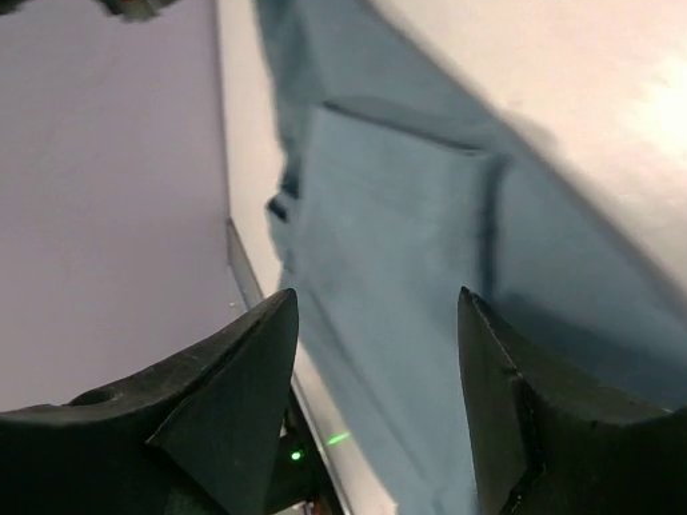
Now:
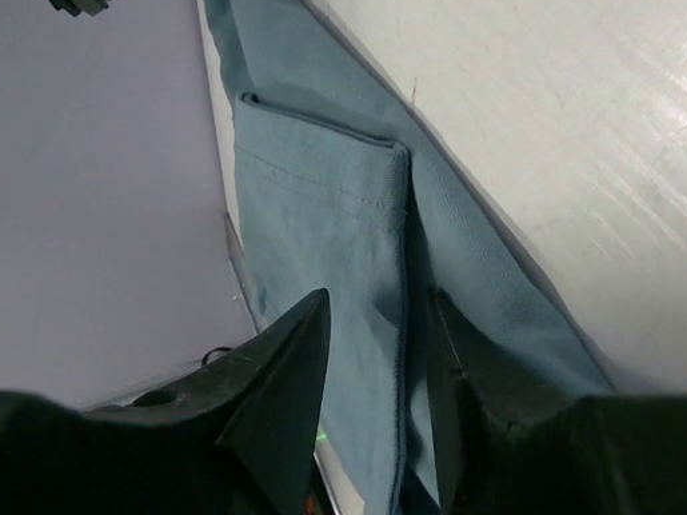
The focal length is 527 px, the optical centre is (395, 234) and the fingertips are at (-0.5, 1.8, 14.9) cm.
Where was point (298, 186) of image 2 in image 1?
[375, 190]
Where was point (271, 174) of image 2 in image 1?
[348, 179]
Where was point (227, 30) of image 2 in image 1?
[284, 42]
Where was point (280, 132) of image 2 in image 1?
[362, 140]
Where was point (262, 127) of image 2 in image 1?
[343, 135]
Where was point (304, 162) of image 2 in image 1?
[385, 168]
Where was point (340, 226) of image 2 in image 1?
[423, 228]
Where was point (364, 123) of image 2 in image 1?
[453, 133]
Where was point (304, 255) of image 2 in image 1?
[371, 257]
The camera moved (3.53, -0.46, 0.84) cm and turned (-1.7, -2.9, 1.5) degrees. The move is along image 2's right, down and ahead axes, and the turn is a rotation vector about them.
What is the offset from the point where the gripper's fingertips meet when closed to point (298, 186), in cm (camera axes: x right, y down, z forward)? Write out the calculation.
In image 1: (375, 190)
Lens distortion: small
With the camera's turn undone = (375, 190) rotated by (1.7, 2.9, -1.5) degrees = (400, 174)
Disparity in x = 400 - 298 = 102 px
Pixels from centre = 400 - 395 = 5 px
Depth = (focal length * move right - pixels from centre * move ahead) / disparity = (527 * 3.53 - 5 * 0.84) / 102 = (1860.31 - 4.2) / 102 = 1856.11 / 102 = 18.2 cm
Right of the camera = (x - centre x) * depth / focal length = (298 - 395) * 18.2 / 527 = -3.3 cm
Down from the camera = (y - centre y) * depth / focal length = (186 - 234) * 18.2 / 527 = -1.7 cm
Offset = (right, down, depth) - fingertips = (-3.3, -1.7, 18.2) - (-0.5, 1.8, 14.9) = (-2.8, -3.5, 3.3) cm
Between the fingers? no
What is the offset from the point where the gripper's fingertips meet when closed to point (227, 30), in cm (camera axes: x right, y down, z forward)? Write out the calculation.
In image 1: (284, 42)
Lens distortion: small
With the camera's turn undone = (284, 42) rotated by (1.7, 2.9, -1.5) degrees = (305, 29)
Disparity in x = 305 - 227 = 78 px
Pixels from centre = 305 - 395 = -90 px
Depth = (focal length * move right - pixels from centre * move ahead) / disparity = (527 * 3.53 - (-90) * 0.84) / 78 = (1860.31 - (-75.6)) / 78 = 1935.91 / 78 = 24.8 cm
Right of the camera: about -8.0 cm
Down from the camera: about -9.8 cm
Offset = (right, down, depth) - fingertips = (-8.0, -9.8, 24.8) - (-0.5, 1.8, 14.9) = (-7.5, -11.6, 9.9) cm
Between the fingers? no
